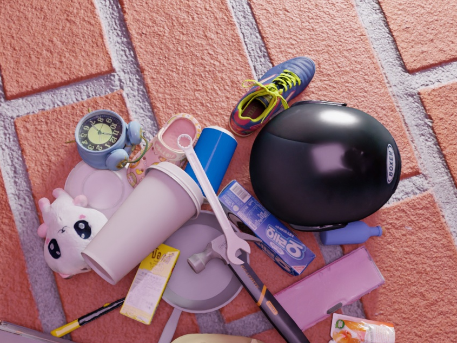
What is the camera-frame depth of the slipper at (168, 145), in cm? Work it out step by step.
Edge pixels: (193, 116), (132, 186)
Actual size parallel to the image plane ≈ 18.7 cm
Size in pixels = sqrt((193 - 132)^2 + (186 - 116)^2) = 93 px
Focal length ≈ 500 px
Depth = focal length * actual size / size in pixels = 500 * 18.7 / 93 = 100.5 cm
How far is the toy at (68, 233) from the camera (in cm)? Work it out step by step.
Edge pixels: (64, 190), (64, 278)
Actual size parallel to the image plane ≈ 16.9 cm
Size in pixels = 278 - 190 = 88 px
Depth = focal length * actual size / size in pixels = 500 * 16.9 / 88 = 96.0 cm
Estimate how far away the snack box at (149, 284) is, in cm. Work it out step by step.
Edge pixels: (166, 245), (134, 319)
Actual size parallel to the image plane ≈ 15.3 cm
Size in pixels = sqrt((166 - 134)^2 + (319 - 245)^2) = 81 px
Depth = focal length * actual size / size in pixels = 500 * 15.3 / 81 = 94.4 cm
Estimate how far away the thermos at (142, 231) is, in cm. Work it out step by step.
Edge pixels: (87, 263), (190, 176)
Actual size parallel to the image plane ≈ 24.4 cm
Size in pixels = sqrt((190 - 87)^2 + (263 - 176)^2) = 135 px
Depth = focal length * actual size / size in pixels = 500 * 24.4 / 135 = 90.4 cm
